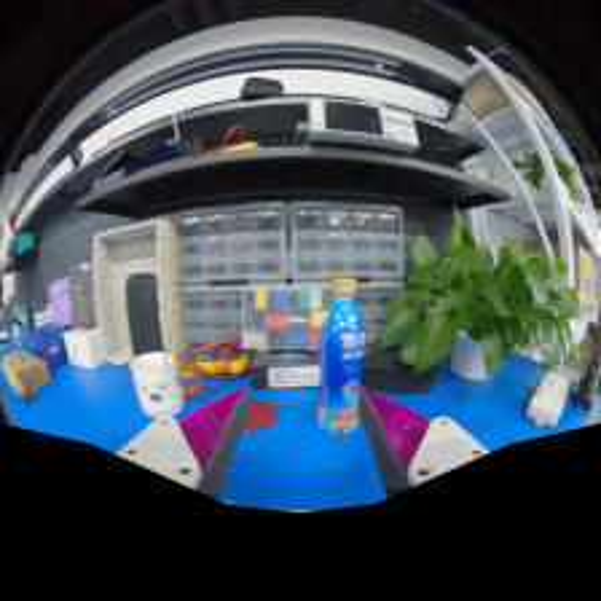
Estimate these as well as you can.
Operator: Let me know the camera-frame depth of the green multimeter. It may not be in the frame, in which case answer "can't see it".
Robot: can't see it
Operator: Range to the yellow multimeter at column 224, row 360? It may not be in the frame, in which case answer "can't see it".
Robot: 46.6 cm
